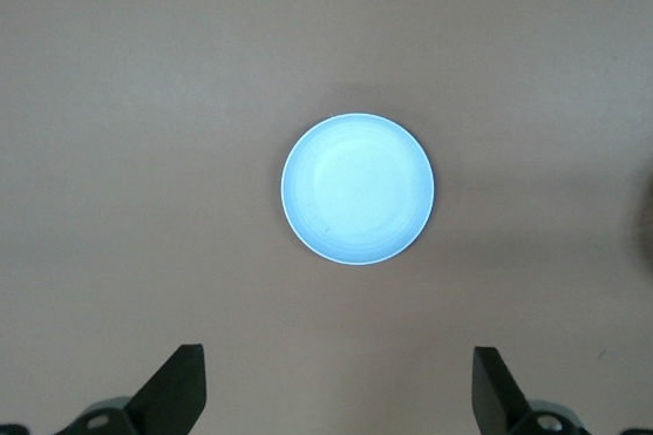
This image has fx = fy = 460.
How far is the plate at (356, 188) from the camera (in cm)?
60.8
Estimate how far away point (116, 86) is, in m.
0.591
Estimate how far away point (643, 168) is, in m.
0.625
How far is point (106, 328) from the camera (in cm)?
64.4
